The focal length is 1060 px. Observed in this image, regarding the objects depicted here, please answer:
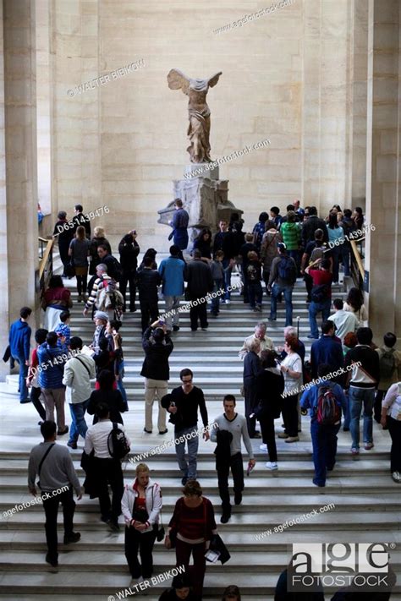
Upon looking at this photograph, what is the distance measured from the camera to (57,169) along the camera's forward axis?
28750mm

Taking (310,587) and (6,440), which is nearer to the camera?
(310,587)

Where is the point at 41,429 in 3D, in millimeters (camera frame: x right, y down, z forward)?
(-1893, 1545, 12609)

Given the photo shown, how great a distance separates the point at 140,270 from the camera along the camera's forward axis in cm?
1959

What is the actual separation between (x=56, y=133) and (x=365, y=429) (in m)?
15.9

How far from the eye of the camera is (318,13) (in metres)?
29.3

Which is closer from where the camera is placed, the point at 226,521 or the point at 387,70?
the point at 226,521

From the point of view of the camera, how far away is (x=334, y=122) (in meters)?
29.0

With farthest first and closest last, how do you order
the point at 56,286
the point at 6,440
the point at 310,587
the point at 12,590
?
1. the point at 56,286
2. the point at 6,440
3. the point at 12,590
4. the point at 310,587

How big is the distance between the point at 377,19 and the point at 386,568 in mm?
10868

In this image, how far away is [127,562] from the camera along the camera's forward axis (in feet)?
41.9

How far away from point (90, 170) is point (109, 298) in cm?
1201

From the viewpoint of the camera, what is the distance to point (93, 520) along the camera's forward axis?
13625mm

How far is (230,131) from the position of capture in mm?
30125

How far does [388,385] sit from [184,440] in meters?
3.40

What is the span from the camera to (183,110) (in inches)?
1191

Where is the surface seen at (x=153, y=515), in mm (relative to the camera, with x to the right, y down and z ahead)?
(-524, 2400, 11797)

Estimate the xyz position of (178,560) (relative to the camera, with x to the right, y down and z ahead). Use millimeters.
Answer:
(-238, 2864, 11648)

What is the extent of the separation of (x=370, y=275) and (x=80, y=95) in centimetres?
1264

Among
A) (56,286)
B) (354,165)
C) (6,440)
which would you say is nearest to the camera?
(6,440)

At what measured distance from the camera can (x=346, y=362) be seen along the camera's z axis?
1525cm

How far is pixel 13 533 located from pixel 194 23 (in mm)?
19742

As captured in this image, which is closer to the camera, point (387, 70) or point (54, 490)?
point (54, 490)
